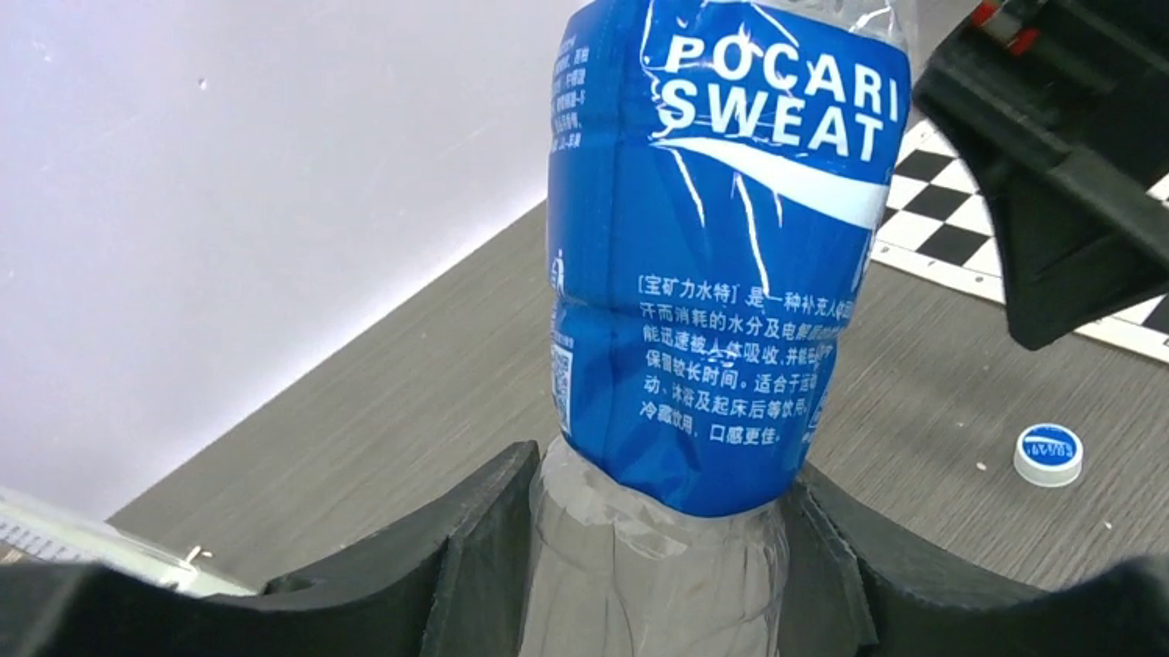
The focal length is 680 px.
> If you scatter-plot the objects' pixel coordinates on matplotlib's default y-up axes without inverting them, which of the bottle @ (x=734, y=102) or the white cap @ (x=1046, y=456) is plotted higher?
The white cap
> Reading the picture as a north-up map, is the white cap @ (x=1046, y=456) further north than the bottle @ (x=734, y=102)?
No
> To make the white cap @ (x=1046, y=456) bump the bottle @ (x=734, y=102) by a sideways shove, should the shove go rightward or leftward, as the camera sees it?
Leftward
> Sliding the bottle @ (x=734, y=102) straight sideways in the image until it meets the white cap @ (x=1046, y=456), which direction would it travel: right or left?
Right
